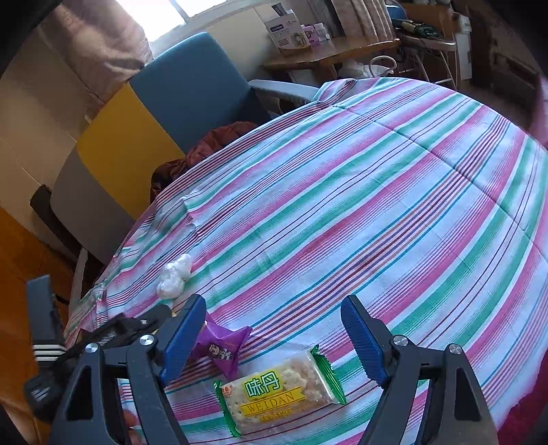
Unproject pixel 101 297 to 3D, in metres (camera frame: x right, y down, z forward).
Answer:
(-0.408, 0.138, 0.367)

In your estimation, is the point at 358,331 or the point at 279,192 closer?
the point at 358,331

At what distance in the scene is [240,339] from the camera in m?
0.173

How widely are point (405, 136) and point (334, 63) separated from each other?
1.751 feet

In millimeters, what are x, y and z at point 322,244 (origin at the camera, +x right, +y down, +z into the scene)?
(50, 5, 210)

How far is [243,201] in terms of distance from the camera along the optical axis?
298 millimetres

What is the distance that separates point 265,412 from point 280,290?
118 mm

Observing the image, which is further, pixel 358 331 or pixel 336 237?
pixel 336 237

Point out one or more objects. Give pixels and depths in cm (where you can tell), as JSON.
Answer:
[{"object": "white wad", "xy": [174, 277], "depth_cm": 23.6}, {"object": "purple snack packet", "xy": [223, 346], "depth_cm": 16.8}, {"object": "dark red cloth", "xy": [205, 147], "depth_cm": 49.9}, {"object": "green-edged cracker packet", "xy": [279, 393], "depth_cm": 13.2}, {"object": "wooden desk", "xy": [342, 51]}]

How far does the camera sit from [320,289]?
18.8cm

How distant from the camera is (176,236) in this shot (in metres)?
0.322

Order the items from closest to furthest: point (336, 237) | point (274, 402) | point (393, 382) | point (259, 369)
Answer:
point (393, 382) → point (274, 402) → point (259, 369) → point (336, 237)

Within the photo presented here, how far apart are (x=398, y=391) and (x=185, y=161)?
2.023ft

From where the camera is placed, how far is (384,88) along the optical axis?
312mm

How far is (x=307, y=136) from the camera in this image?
1.033 ft

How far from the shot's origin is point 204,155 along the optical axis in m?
0.460

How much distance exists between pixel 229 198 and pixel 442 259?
0.939 ft

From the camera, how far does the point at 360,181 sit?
0.750ft
